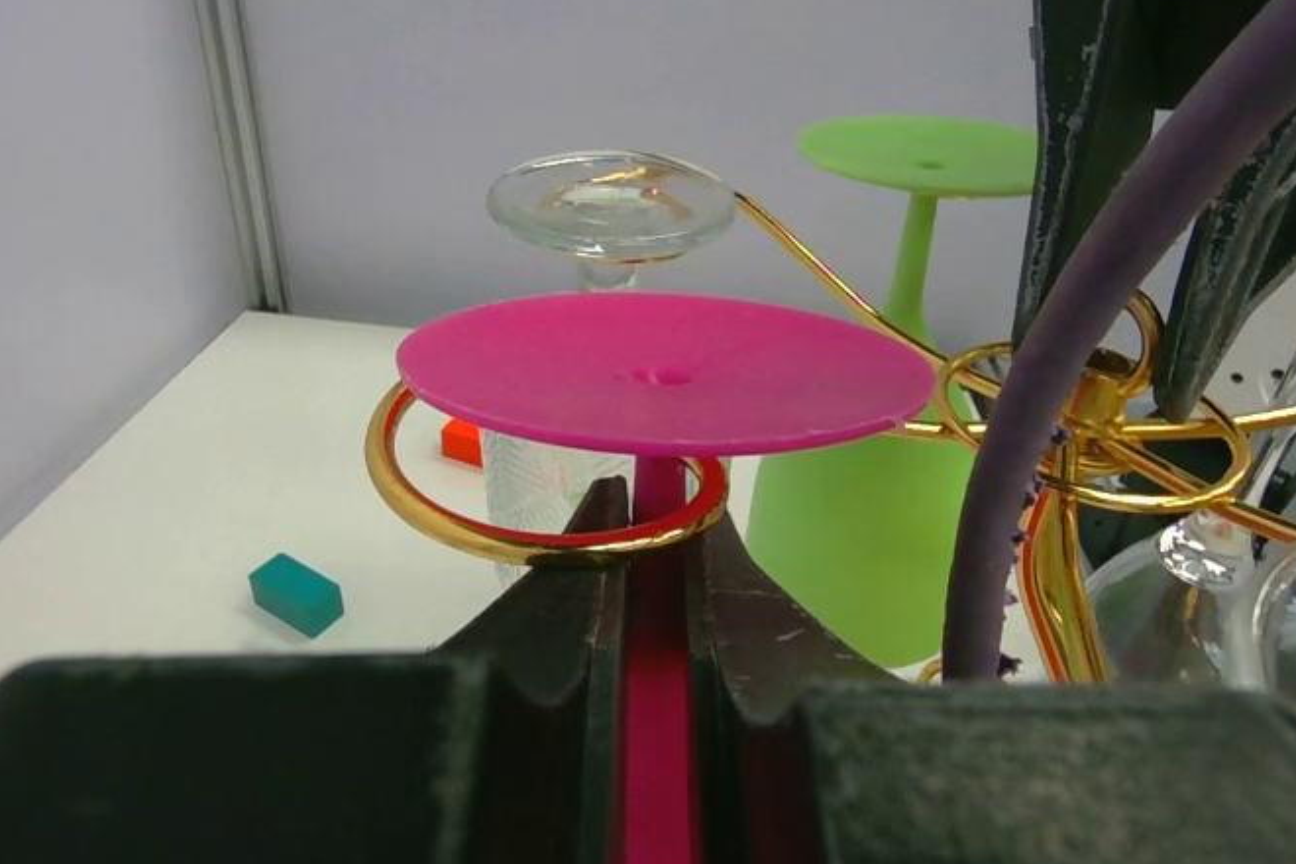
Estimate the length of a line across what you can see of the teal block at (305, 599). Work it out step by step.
Real size: about 5.7 cm
Edges: (255, 569), (336, 618)
Size in the image = sqrt((336 - 255)^2 + (618 - 569)^2) = 95 px
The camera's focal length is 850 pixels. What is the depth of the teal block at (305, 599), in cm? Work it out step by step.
Distance = focal length * real size / size in the image = 850 * 5.7 / 95 = 51.0 cm
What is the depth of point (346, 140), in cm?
79.2
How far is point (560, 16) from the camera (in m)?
0.724
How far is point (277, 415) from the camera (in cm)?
68.2
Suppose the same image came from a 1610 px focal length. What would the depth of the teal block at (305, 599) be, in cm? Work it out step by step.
Distance = focal length * real size / size in the image = 1610 * 5.7 / 95 = 96.6 cm
